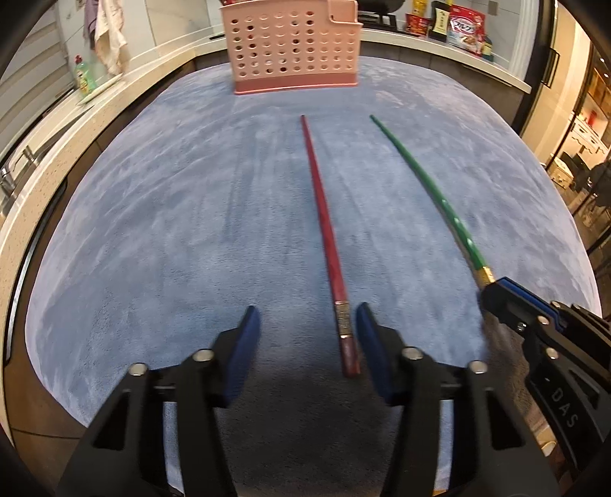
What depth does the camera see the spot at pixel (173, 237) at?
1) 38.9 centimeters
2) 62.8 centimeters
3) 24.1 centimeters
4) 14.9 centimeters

4)

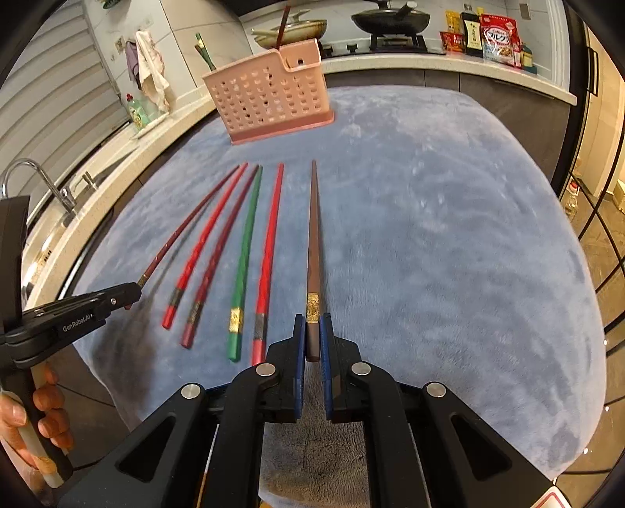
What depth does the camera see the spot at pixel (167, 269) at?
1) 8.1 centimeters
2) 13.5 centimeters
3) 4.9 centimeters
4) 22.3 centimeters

4)

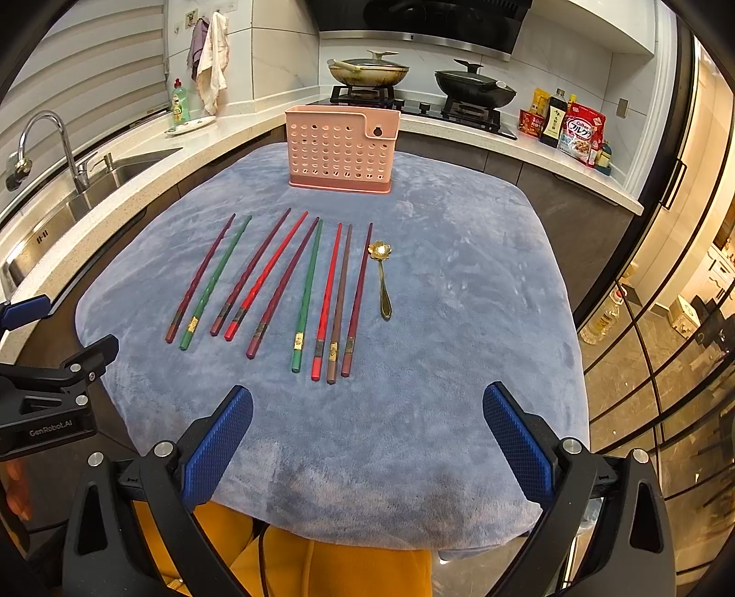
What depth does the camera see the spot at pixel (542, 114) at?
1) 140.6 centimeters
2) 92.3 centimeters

2)

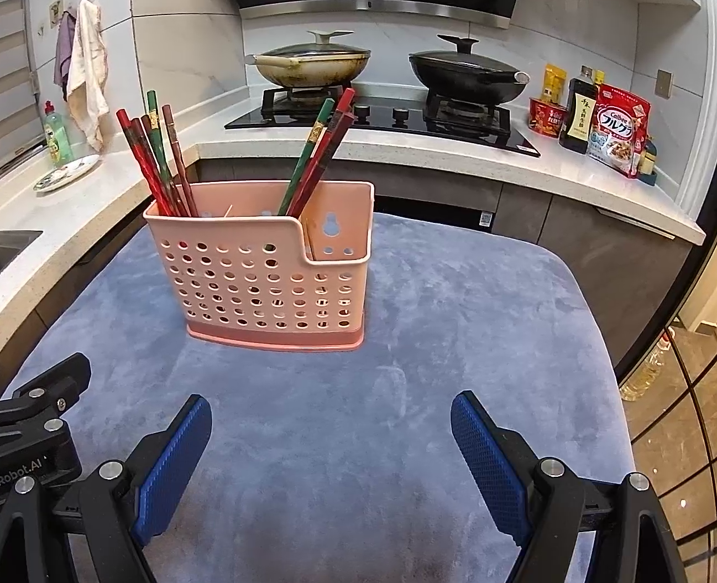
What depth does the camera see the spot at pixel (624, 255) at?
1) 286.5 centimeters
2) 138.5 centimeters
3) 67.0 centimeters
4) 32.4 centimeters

3)

